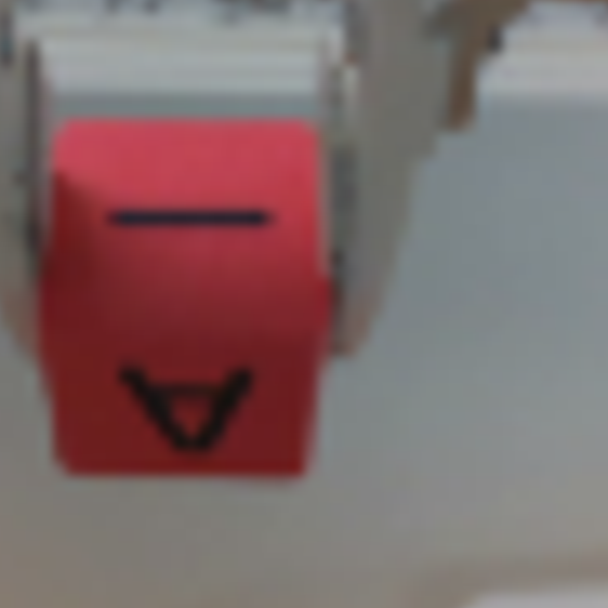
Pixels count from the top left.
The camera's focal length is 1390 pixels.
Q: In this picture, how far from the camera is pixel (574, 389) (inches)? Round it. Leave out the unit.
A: 18
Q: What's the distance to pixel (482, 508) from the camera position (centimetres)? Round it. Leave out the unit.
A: 49
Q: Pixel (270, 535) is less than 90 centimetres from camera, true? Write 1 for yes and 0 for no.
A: 1
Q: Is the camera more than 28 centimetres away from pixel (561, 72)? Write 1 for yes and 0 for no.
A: 1
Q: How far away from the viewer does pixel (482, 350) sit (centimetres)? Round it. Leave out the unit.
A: 45
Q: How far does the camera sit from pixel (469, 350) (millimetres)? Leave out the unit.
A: 447
